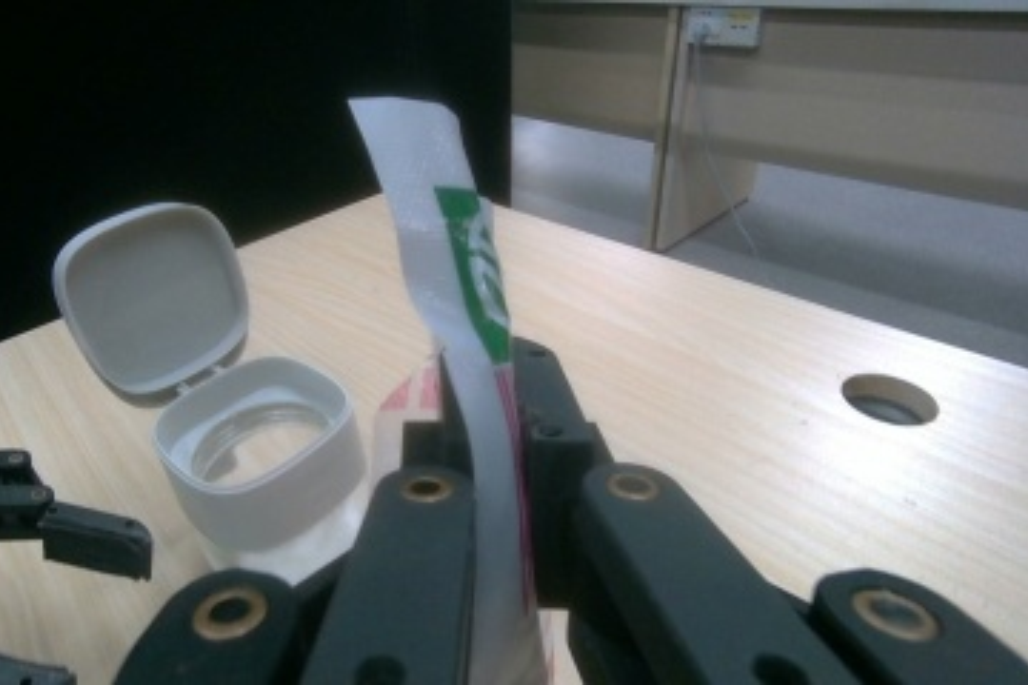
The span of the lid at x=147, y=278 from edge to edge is 2.9 inches.
